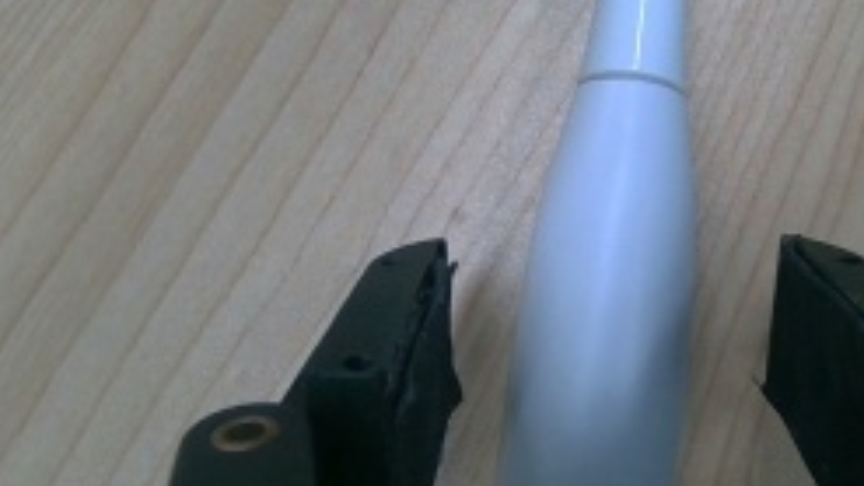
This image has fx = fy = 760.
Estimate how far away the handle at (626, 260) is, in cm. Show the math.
Physical size ≈ 2.3 cm
Edge pixels: (532, 249), (692, 268)
Apparent size = √((692 − 532)² + (268 − 249)²) = 161 px
Depth = focal length × physical size ÷ apparent size = 760 × 2.3 ÷ 161 = 10.9 cm
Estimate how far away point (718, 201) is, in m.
0.121
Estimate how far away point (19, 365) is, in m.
0.126
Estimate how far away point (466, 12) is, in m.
0.128
